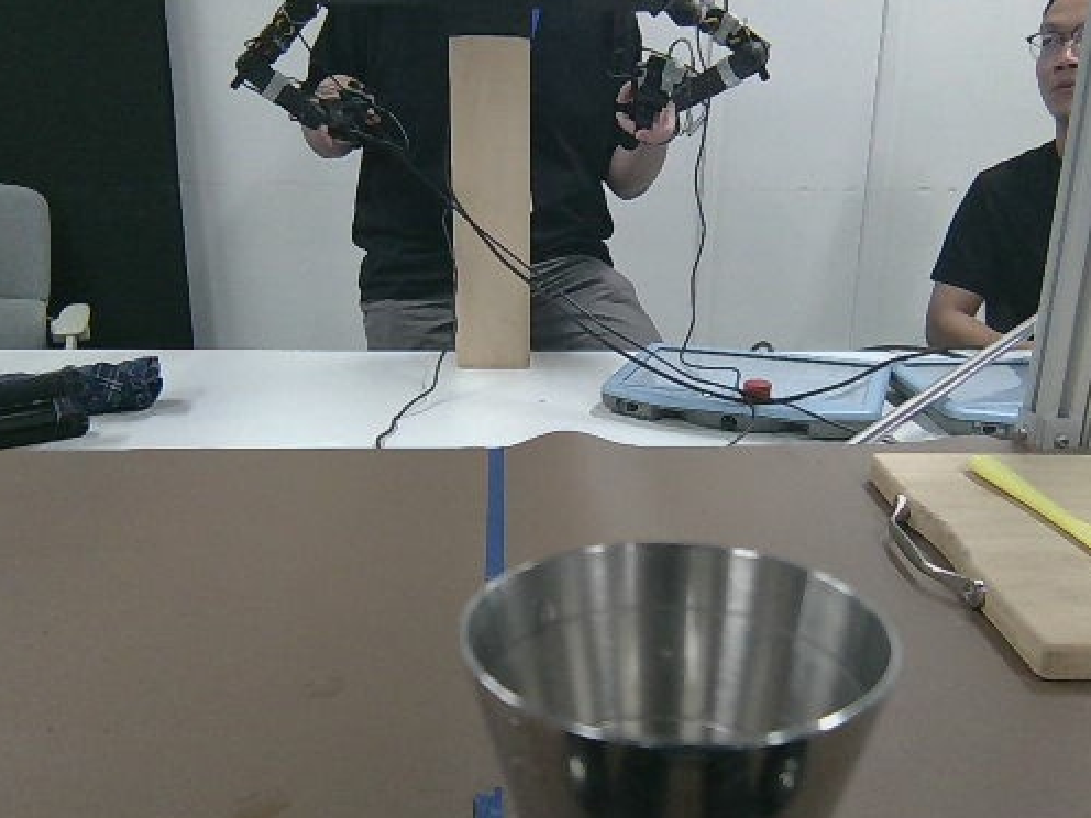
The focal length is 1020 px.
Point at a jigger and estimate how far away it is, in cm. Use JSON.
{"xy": [682, 695], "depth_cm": 15.2}
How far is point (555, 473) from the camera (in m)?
0.65
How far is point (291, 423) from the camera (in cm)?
107.0
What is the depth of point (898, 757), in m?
0.38
